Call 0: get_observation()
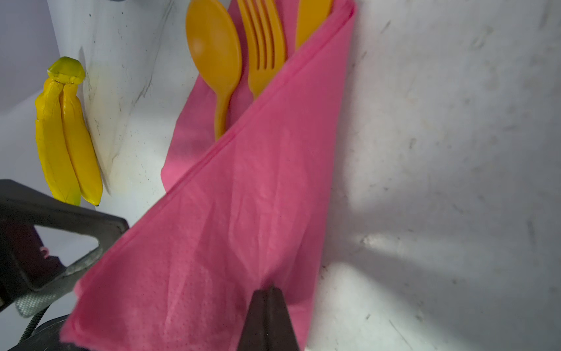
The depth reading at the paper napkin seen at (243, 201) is 0.087 m.
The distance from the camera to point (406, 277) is 0.093 m.
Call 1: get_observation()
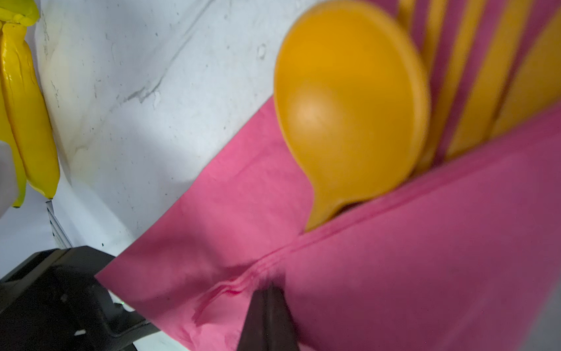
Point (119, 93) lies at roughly 0.142 m from the camera.
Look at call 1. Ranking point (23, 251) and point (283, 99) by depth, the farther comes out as point (23, 251).
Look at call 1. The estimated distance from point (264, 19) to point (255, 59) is 0.012 m.
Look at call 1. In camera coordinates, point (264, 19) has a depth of 0.073 m.
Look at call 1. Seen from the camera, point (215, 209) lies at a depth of 0.104 m.
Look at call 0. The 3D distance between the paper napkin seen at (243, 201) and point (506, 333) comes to 0.095 m.
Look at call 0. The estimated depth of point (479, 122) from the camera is 0.069 m.
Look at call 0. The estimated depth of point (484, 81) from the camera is 0.067 m.
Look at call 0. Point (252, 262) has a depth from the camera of 0.090 m.
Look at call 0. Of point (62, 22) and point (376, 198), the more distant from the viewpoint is point (62, 22).
